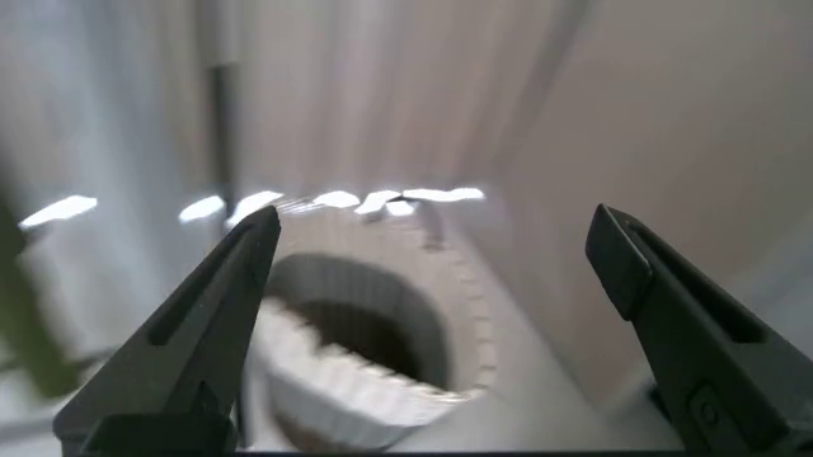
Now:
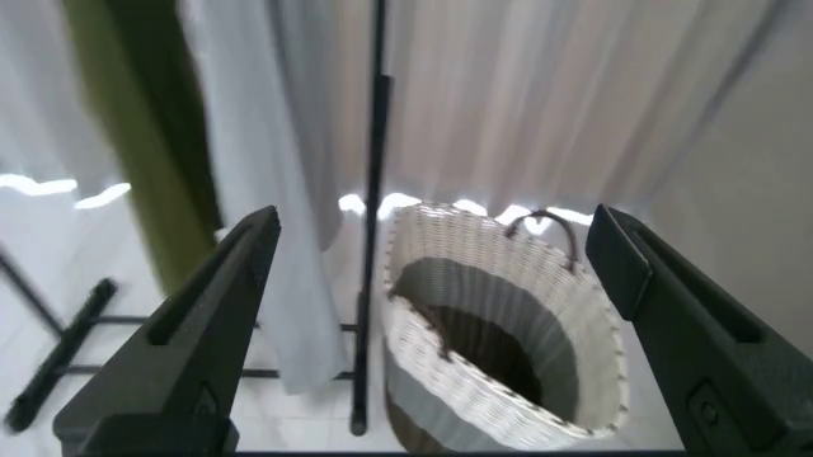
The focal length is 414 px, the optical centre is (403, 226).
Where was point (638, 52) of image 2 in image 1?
[469, 44]
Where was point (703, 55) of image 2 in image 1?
[521, 48]
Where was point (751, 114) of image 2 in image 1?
[560, 99]
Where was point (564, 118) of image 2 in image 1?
[412, 106]
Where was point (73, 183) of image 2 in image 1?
out of view
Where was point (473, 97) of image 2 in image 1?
[323, 87]
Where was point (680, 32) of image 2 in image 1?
[501, 27]
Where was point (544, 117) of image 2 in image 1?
[394, 106]
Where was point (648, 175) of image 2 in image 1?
[489, 155]
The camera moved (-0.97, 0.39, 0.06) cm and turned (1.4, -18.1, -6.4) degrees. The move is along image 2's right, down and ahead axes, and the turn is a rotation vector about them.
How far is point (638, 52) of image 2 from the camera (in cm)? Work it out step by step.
Match in image 1: (469, 44)
Lens distortion: small
Without the rotation = (469, 44) rotated by (-1.4, 18.1, 6.4) degrees = (636, 53)
Disparity in x = 636 - 638 = -2 px, too small to triangulate
Depth by eye ≈ 122.5 cm
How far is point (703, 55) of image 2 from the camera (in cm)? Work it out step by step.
Match in image 1: (521, 48)
Lens distortion: small
Without the rotation = (521, 48) rotated by (-1.4, 18.1, 6.4) degrees = (703, 56)
Disparity in y = 56 - 55 = 1 px, too small to triangulate
Depth by eye ≈ 120.9 cm
